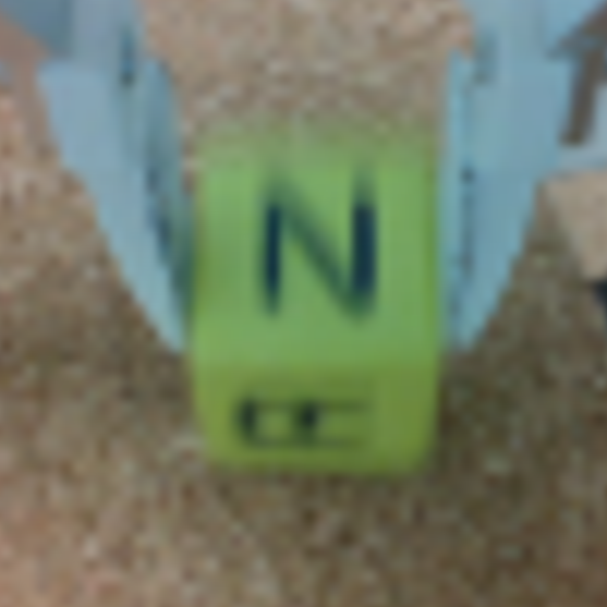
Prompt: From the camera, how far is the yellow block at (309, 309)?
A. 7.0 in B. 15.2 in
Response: A.

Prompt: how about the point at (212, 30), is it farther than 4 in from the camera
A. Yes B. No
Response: A.

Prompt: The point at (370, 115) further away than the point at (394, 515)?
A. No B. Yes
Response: B.

